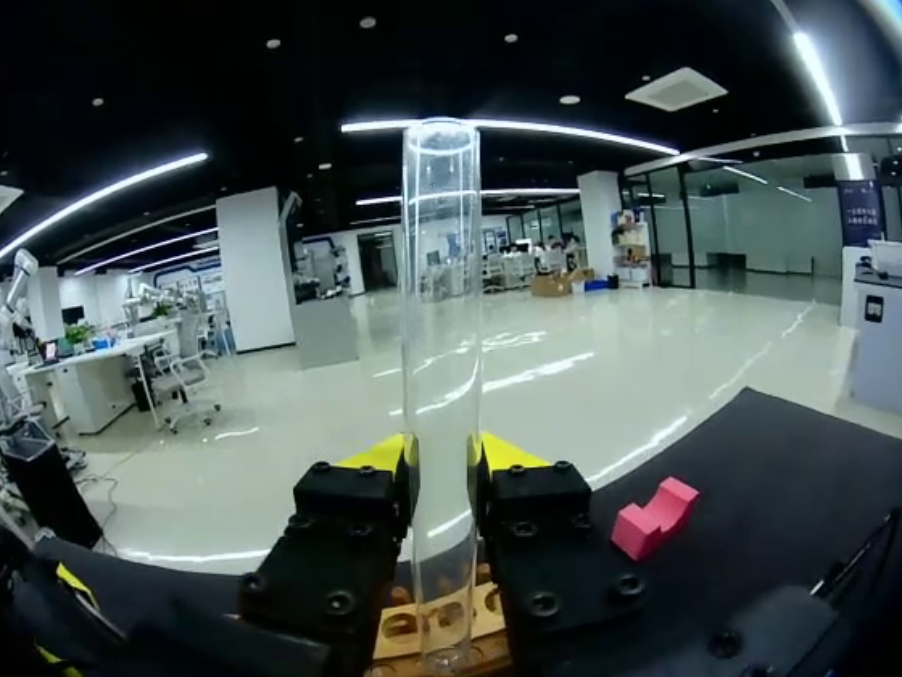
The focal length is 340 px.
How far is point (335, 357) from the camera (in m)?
3.554
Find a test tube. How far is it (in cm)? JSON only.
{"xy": [438, 147], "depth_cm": 9.2}
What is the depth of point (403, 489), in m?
0.093
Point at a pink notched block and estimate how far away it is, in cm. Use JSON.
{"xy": [643, 526], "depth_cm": 21.0}
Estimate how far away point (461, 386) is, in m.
0.098
